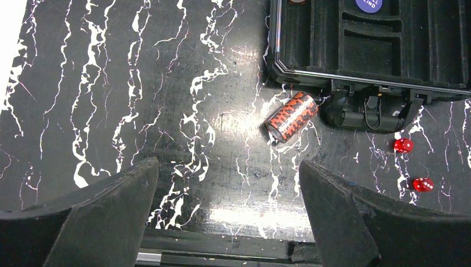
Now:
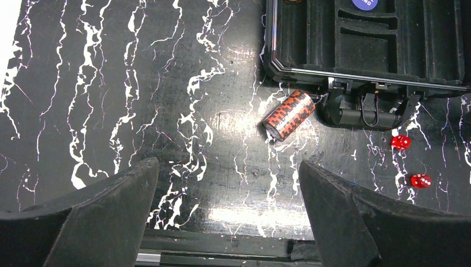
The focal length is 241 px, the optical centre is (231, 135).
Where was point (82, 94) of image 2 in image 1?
[85, 93]
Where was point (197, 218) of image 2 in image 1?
[198, 218]
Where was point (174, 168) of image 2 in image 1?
[176, 168]
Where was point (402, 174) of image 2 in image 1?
[405, 178]
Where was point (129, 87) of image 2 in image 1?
[132, 87]
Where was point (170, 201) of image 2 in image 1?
[171, 201]
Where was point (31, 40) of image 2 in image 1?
[36, 38]
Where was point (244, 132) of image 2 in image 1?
[246, 133]
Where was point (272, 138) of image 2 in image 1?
[274, 140]
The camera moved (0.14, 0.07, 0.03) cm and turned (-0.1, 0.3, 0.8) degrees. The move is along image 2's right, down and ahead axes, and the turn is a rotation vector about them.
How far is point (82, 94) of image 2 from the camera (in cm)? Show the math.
In image 1: (85, 93)
Lens distortion: small
Without the rotation = (85, 93) rotated by (0.1, -0.3, -0.8) degrees = (83, 94)
Disparity in x = 83 - 82 = 1 px, too small to triangulate
Depth by eye: about 32.7 cm
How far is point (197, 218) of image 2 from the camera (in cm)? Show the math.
In image 1: (198, 218)
Lens distortion: small
Without the rotation = (198, 218) rotated by (0.1, -0.3, -0.8) degrees = (198, 218)
Disparity in x = 198 - 197 = 1 px, too small to triangulate
Depth by eye: about 33.0 cm
